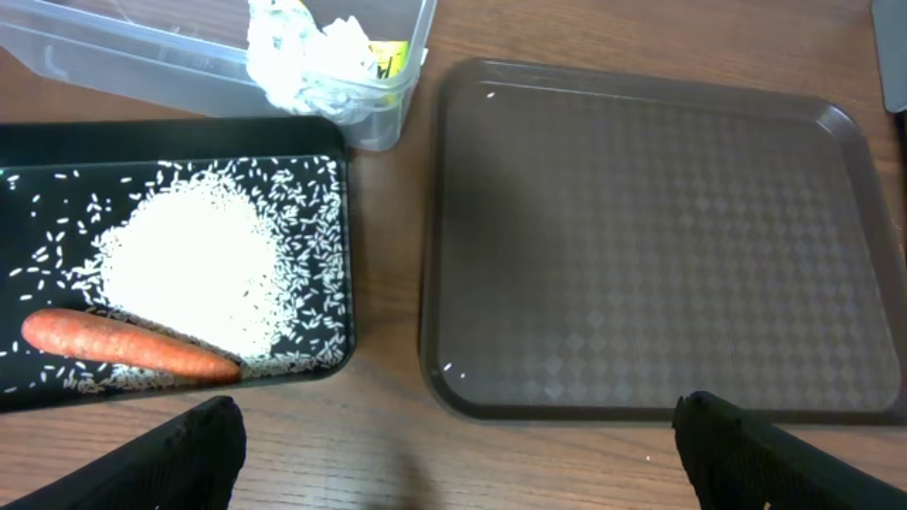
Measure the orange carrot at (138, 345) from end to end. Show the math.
Actual size ≈ 13.0 cm
Endpoints: (23, 325), (234, 363)
Size in the image = √((234 − 23)² + (363 − 325)²) = 214 px
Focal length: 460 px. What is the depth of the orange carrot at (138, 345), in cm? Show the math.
Depth = focal length × actual size ÷ size in the image = 460 × 13.0 ÷ 214 = 27.9 cm
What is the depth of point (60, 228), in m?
0.324
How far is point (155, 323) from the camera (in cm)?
31.2
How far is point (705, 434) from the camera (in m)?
0.087
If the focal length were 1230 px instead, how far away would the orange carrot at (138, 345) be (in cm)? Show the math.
Depth = focal length × actual size ÷ size in the image = 1230 × 13.0 ÷ 214 = 74.7 cm
